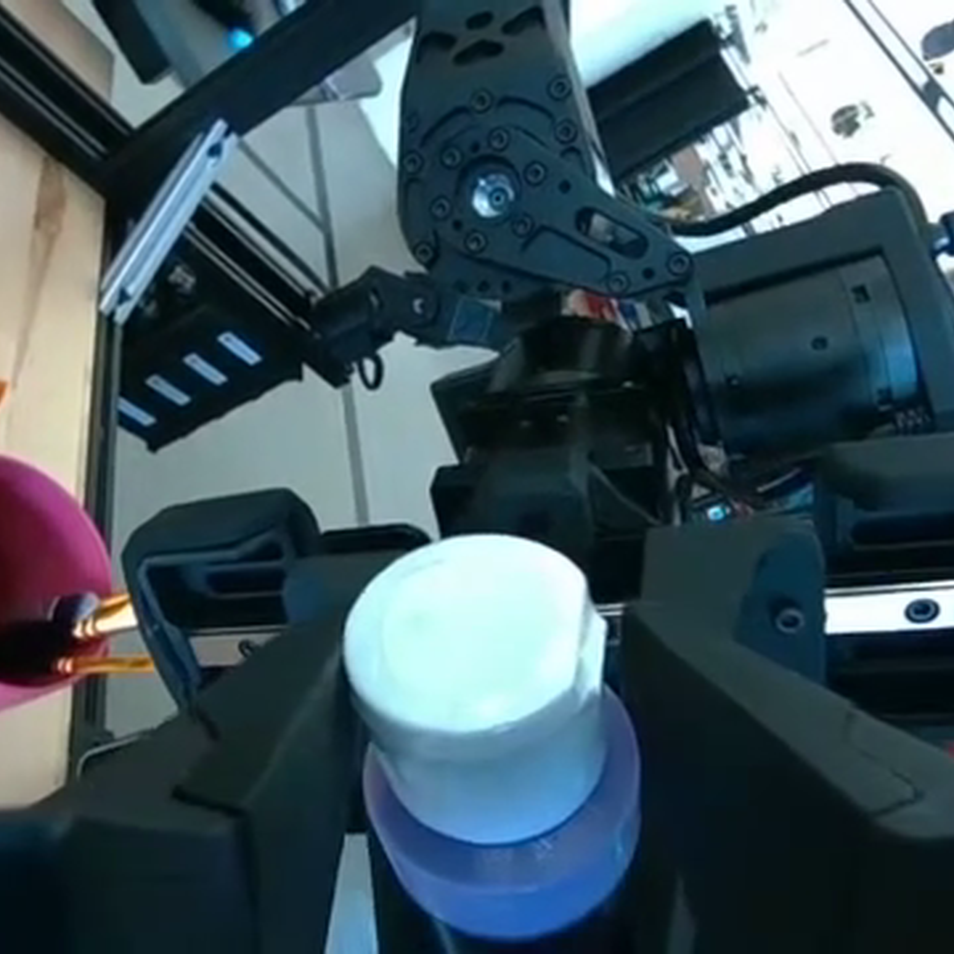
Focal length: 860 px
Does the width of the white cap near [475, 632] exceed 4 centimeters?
No
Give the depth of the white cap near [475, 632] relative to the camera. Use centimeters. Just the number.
9.3
